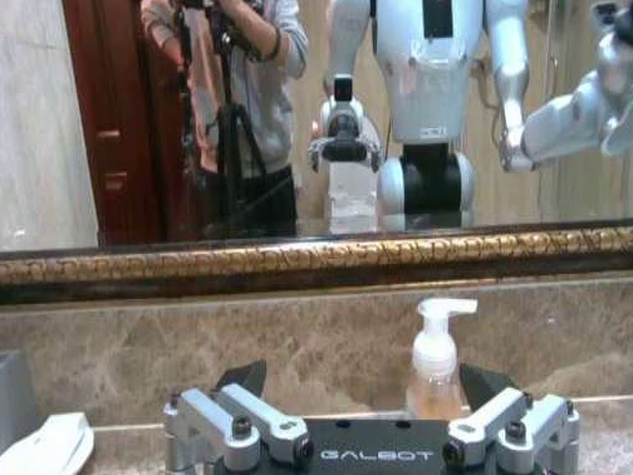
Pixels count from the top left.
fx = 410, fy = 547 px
What's the depth of the point at 186,405 in this frame? In millimeters, please.
132 mm.
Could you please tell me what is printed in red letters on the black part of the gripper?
The letters are white, reading GALBOT.
What is the depth value of the small white dish at 39,460? In millimeters, please.
370 mm.
I need to know if the point at 217,323 is closer than 900 mm to the camera. Write 1 for yes and 0 for no.
1
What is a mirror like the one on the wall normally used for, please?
Seeing one's reflection.
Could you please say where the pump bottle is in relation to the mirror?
The pump bottle is below the mirror, in front of the stone wall.
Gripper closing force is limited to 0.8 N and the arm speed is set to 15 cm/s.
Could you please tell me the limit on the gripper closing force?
0.8 N
